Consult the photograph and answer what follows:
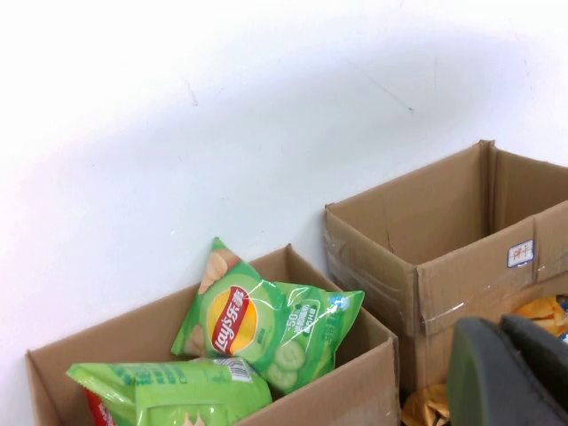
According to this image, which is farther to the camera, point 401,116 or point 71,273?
point 401,116

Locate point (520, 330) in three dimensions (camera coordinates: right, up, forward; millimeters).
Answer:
(45, -21, 102)

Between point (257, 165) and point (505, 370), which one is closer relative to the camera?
point (505, 370)

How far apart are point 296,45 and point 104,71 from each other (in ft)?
0.660

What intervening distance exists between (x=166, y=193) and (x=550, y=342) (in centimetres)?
50.0

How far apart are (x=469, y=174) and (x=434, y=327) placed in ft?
0.888

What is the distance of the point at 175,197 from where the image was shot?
0.571 metres

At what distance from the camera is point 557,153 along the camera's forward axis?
838 mm

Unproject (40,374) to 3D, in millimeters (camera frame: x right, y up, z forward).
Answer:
(-244, -157, 549)

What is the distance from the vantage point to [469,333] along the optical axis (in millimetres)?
102

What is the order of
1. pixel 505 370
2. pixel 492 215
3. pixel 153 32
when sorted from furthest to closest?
pixel 492 215 > pixel 153 32 > pixel 505 370

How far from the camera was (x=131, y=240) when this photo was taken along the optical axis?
0.566 metres

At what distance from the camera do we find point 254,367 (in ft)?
1.724

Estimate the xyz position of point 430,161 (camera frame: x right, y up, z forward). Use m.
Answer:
(0.201, 0.078, 0.721)

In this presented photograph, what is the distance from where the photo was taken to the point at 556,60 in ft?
2.504

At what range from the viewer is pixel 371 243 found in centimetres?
57.0

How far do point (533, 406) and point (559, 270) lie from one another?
0.595 metres

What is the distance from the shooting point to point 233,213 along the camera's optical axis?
61.0cm

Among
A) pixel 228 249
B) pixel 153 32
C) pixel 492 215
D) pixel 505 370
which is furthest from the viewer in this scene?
pixel 492 215

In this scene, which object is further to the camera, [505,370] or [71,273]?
[71,273]

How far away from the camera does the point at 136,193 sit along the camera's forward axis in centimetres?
55.0

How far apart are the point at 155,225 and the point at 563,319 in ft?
1.474

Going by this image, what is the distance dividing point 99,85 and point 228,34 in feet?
0.444
